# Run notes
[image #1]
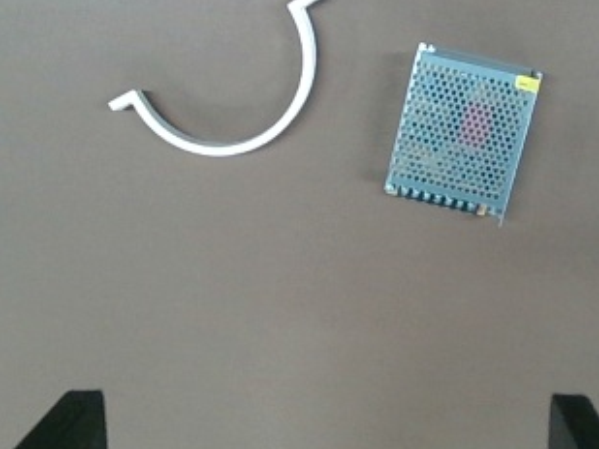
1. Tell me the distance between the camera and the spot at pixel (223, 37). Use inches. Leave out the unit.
24.8
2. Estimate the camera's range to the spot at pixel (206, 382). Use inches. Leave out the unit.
28.3
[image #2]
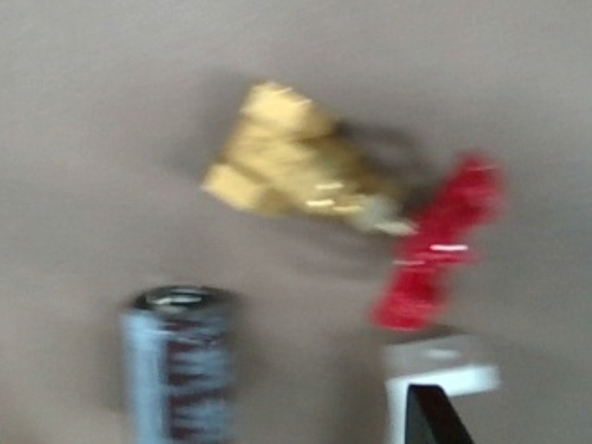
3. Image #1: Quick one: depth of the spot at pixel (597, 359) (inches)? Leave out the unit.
26.0
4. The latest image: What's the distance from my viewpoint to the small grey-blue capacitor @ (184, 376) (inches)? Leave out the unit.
8.1
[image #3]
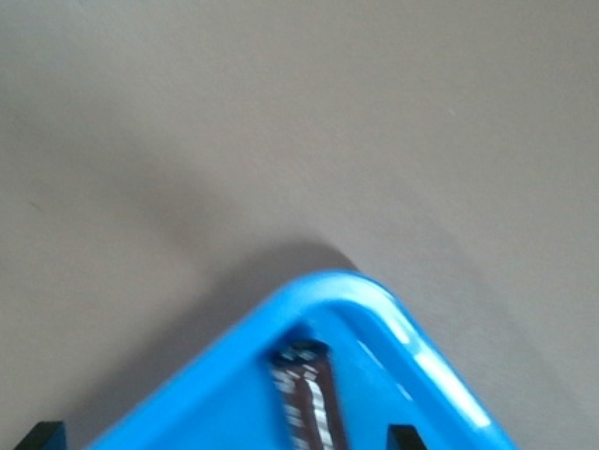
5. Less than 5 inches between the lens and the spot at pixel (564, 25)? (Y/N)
N
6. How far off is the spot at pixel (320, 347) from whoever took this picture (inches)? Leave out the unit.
9.9
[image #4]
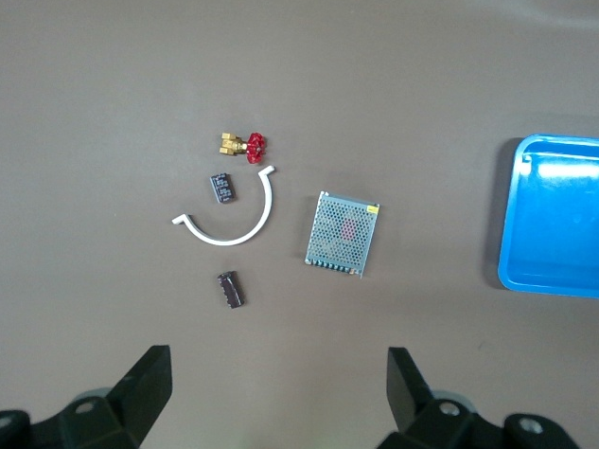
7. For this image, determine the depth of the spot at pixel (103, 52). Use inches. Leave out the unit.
25.0
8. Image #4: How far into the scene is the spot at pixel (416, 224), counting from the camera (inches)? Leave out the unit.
25.3
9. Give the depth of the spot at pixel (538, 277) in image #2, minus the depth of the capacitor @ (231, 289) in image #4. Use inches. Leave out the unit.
-16.7
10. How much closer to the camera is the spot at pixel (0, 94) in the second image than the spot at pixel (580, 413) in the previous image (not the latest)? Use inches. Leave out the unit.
3.5
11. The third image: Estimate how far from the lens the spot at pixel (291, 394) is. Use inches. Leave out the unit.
9.3
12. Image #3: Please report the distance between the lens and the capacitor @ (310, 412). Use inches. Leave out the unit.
9.3
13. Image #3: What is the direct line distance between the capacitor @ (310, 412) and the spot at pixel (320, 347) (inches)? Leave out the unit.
1.2
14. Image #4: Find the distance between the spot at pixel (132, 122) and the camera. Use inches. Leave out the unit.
25.4
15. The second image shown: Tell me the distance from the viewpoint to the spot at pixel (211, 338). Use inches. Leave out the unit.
8.3
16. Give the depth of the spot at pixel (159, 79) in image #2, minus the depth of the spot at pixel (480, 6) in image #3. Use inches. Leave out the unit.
-2.0
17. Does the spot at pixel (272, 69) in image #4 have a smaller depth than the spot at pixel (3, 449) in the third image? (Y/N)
N
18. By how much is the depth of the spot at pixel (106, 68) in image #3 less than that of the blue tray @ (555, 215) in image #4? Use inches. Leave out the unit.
15.7
